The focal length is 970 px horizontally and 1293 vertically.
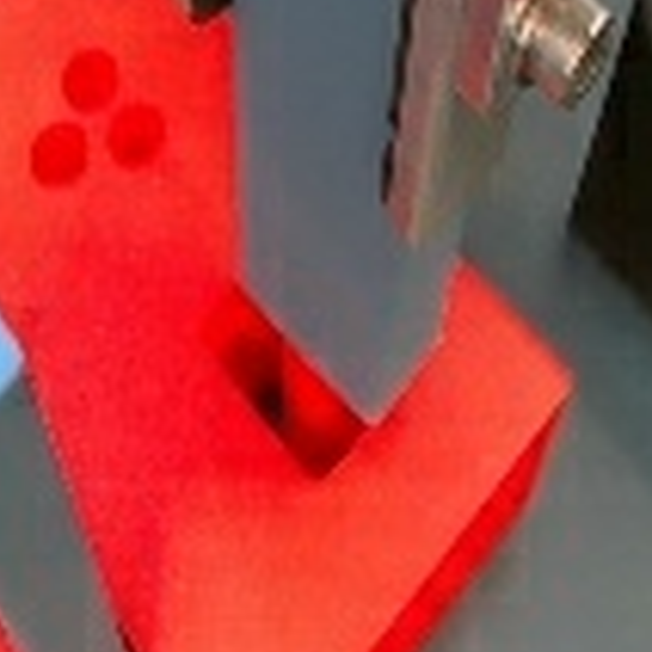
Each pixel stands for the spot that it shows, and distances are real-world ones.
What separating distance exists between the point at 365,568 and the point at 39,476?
0.097 m

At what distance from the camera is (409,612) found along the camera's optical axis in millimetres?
207

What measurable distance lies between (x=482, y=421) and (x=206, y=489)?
62 mm

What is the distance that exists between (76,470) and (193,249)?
0.164 ft

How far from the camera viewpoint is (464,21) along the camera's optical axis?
0.115 meters

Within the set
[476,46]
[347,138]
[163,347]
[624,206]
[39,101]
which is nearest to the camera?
[476,46]

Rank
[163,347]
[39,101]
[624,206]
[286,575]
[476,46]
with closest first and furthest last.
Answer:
[476,46] < [286,575] < [163,347] < [39,101] < [624,206]

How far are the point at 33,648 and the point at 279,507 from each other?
0.237ft

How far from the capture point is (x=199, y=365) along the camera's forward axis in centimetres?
22.1

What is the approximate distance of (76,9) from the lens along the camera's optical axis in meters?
0.264

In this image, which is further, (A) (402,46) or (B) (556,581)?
(B) (556,581)

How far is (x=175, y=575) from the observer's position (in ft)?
0.662

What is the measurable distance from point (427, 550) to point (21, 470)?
10.9 cm

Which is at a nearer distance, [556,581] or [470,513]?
[470,513]

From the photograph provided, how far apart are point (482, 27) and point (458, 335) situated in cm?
11.6

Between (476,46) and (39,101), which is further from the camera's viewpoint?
(39,101)

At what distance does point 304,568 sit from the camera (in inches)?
8.01

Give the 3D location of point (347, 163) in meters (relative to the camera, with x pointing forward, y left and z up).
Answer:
(0.159, -0.003, 0.020)

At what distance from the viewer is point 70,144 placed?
25.0 centimetres

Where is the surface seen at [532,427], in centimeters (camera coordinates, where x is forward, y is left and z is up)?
(21.8, -4.5, -1.7)

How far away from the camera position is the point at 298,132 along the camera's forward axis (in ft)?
0.540

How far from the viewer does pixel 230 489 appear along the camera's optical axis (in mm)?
210

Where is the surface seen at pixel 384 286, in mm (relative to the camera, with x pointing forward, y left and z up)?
(170, -10, 5)
